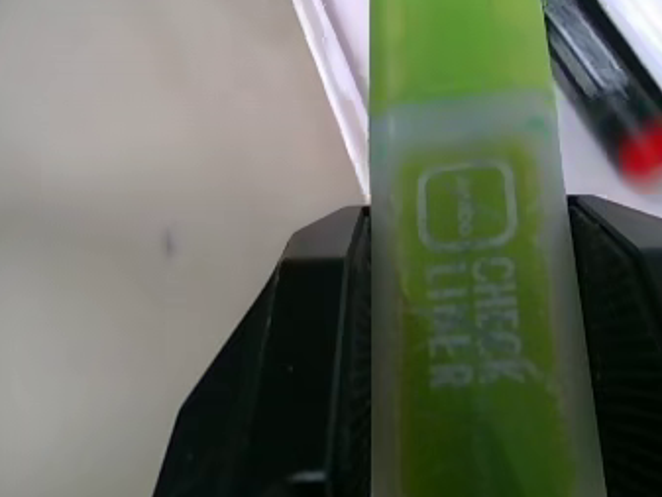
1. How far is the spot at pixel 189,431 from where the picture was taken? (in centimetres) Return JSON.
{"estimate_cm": 6.7}
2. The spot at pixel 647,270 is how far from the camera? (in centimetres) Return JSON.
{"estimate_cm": 7.0}
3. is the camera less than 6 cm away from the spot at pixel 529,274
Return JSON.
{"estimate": false}
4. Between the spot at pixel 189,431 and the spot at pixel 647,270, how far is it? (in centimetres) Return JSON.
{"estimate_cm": 4.3}
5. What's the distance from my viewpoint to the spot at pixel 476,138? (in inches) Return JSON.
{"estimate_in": 3.6}
